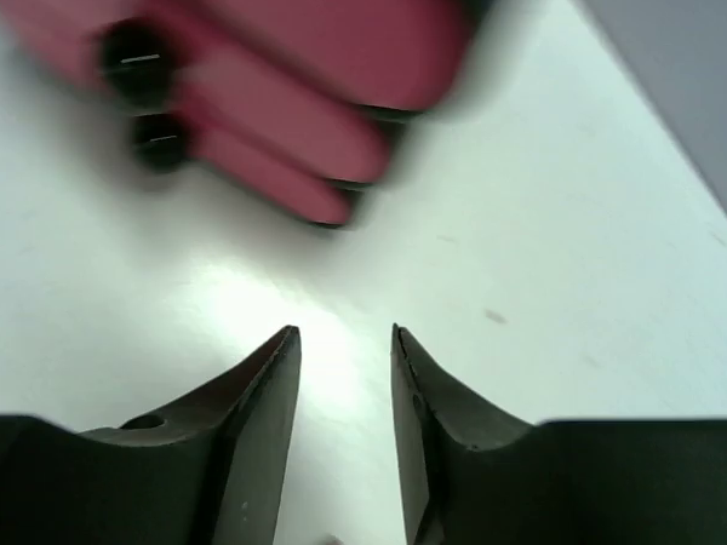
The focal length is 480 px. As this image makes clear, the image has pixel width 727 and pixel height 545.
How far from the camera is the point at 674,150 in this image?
357 mm

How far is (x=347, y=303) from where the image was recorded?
260 mm

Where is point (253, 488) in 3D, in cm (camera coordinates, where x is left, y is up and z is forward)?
(2.1, -4.2, 9.1)

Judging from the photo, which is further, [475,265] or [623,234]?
[623,234]

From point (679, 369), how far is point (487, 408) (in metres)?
0.305

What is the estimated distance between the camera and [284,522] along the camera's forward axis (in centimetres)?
22.8

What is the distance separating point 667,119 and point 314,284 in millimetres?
305

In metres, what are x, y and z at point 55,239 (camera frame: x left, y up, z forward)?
(0.146, 0.016, 0.224)

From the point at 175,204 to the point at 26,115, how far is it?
0.264ft

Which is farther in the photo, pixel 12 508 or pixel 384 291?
pixel 384 291

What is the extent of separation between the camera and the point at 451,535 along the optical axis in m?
0.064

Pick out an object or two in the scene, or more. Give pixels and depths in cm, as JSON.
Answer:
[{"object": "drawers", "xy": [280, 97], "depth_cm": 16.7}]

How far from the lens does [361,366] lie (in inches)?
10.04

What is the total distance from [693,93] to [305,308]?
1.040 ft

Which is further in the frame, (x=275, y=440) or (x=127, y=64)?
(x=127, y=64)

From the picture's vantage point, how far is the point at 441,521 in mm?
63

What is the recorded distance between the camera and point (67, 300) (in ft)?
0.723

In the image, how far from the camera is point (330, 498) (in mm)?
237
